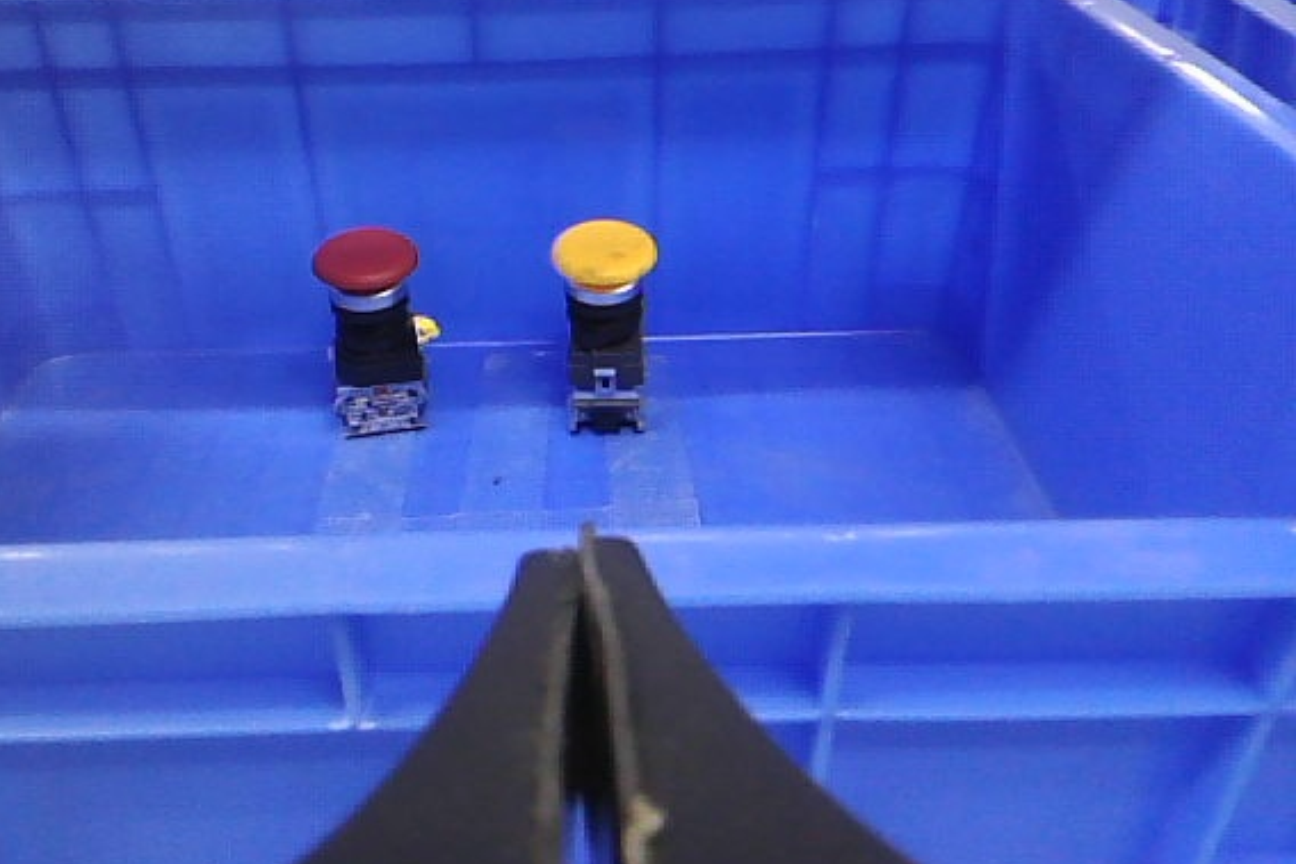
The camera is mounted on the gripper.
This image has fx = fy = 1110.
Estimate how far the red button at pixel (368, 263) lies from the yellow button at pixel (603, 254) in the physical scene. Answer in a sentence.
The yellow button at pixel (603, 254) and the red button at pixel (368, 263) sit about 8.4 cm from each other.
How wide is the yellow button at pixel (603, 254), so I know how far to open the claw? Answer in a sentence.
The breadth of the yellow button at pixel (603, 254) is about 3.7 cm.
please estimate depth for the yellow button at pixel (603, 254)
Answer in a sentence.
The camera is separated from the yellow button at pixel (603, 254) by 39.4 cm.
